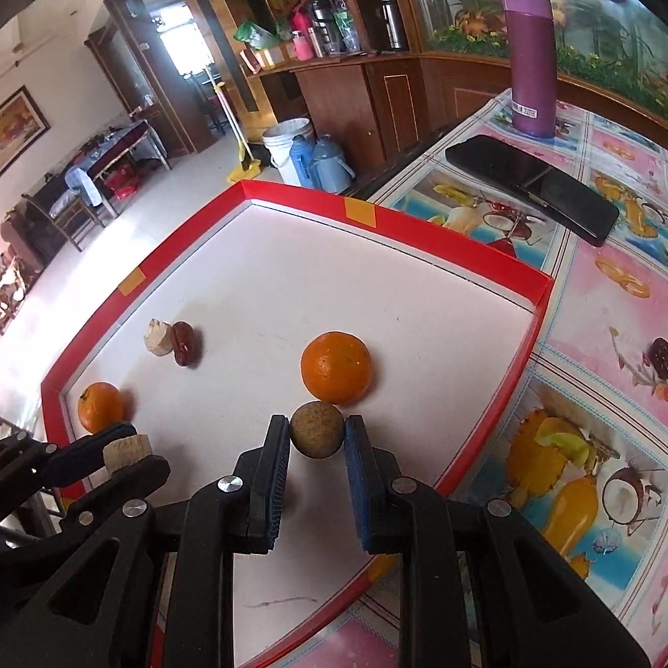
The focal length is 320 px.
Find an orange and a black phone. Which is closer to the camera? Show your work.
Orange: pixel (336, 365), depth: about 12.8 cm
Black phone: pixel (496, 163), depth: about 21.7 cm
Comparison: 12.8 < 21.7
Closer to the camera: orange
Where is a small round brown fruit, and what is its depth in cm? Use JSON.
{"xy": [316, 425], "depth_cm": 11.4}
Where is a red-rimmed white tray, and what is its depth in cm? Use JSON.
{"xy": [274, 265], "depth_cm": 21.3}
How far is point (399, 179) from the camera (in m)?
0.240
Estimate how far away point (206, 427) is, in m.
0.158
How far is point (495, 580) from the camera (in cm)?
4.6
